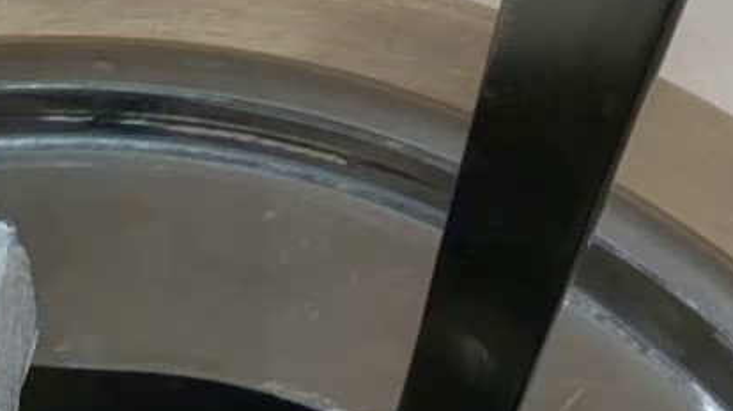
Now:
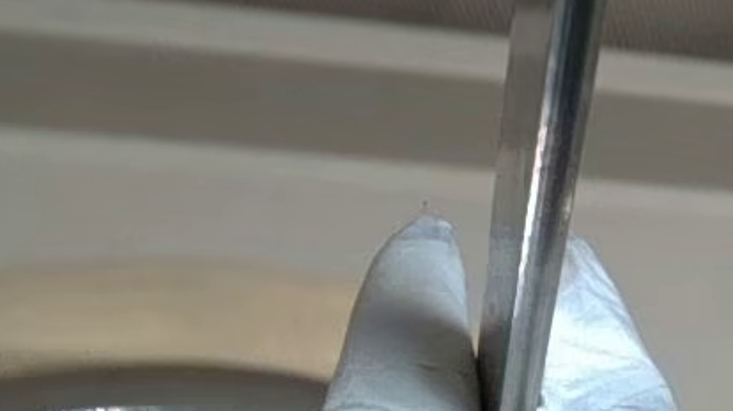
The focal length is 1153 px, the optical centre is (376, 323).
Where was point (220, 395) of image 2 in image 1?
[86, 42]
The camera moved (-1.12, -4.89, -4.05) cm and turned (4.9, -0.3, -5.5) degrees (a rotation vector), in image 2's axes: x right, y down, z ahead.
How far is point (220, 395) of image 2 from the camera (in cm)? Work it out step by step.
In image 1: (86, 42)
Lens distortion: small
With the camera's turn undone = (86, 42) rotated by (-4.9, 0.3, 5.5) degrees = (121, 119)
Parallax in y = 119 − 395 = -276 px
Pixels from centre = 119 − 323 = -204 px
Depth = (focal length × move down − pixels from centre × move ahead) / parallax = (1153 × (-4.89) − (-204) × (-4.05)) / (-276) = (-5638.17 − 826.2) / (-276) = -6464.37 / (-276) = 23.4 cm
